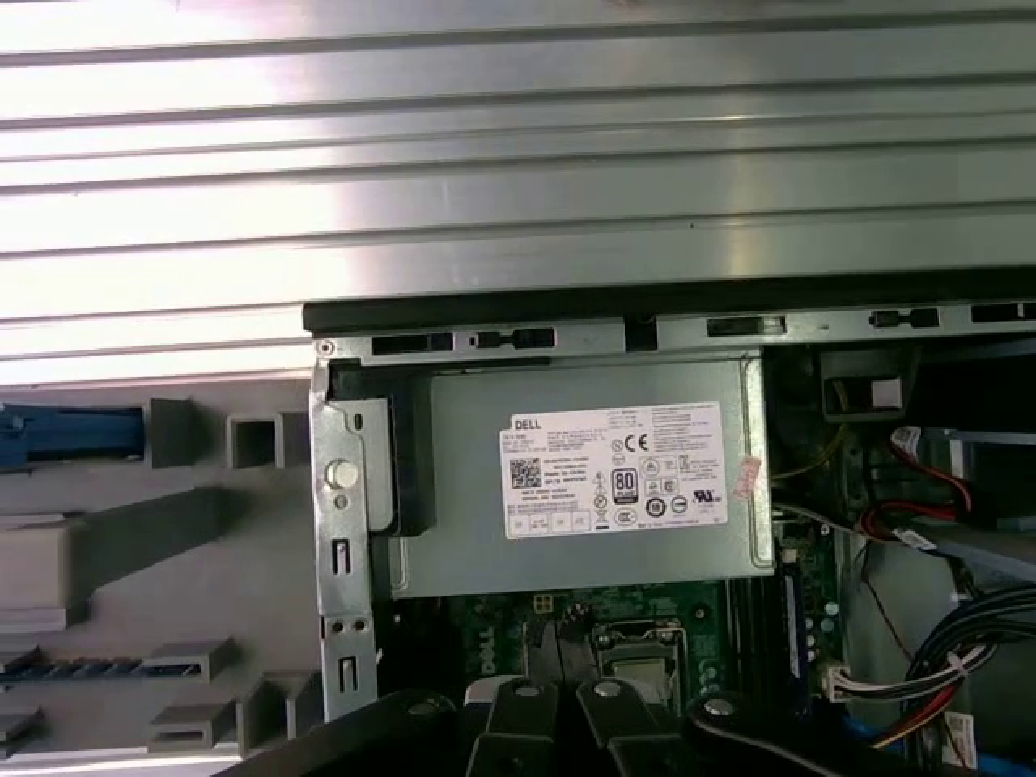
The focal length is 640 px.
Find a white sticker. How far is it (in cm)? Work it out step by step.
Location: (612, 468)
Edges: (503, 477), (722, 462)
Apparent size = √((722 - 503)² + (477 - 462)²) = 220 px
Actual size ≈ 7.6 cm
Depth = focal length × actual size / apparent size = 640 × 7.6 / 220 = 22.1 cm
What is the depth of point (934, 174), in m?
0.39
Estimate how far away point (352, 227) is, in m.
0.38
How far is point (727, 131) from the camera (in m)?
0.39
